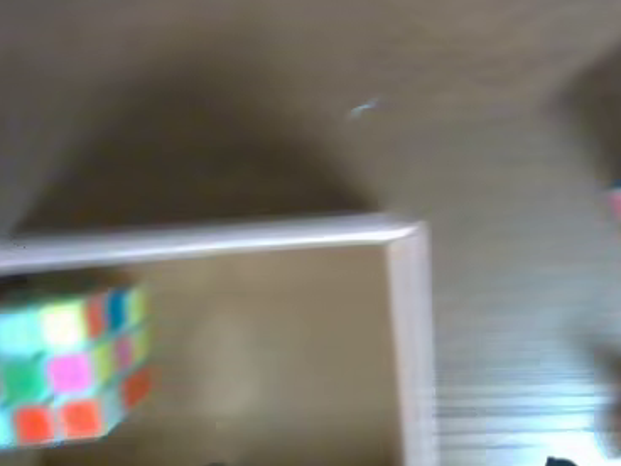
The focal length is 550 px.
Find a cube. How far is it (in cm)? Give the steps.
Location: (46, 355)
Opposite edges: (38, 297), (58, 442)
Apparent span = sqrt((58 - 38)^2 + (442 - 297)^2) = 146 px
Real span ≈ 5.9 cm
Depth = focal length * real span / apparent span = 550 * 5.9 / 146 = 22.2 cm
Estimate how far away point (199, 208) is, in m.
0.263
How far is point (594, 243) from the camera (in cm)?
27.7
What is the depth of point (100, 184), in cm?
25.9
